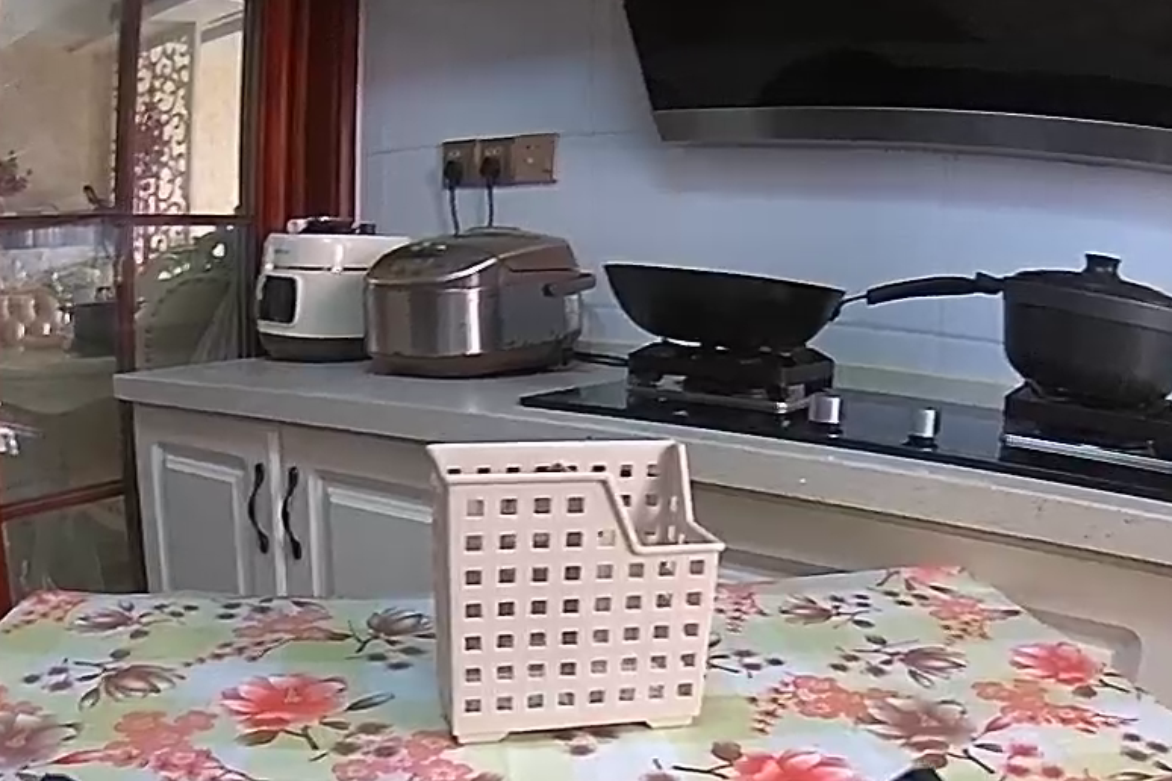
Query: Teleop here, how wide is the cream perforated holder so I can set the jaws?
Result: Roughly 146 mm
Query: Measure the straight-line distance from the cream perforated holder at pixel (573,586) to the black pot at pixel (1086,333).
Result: Roughly 688 mm
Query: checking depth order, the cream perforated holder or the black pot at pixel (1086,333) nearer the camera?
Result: The cream perforated holder
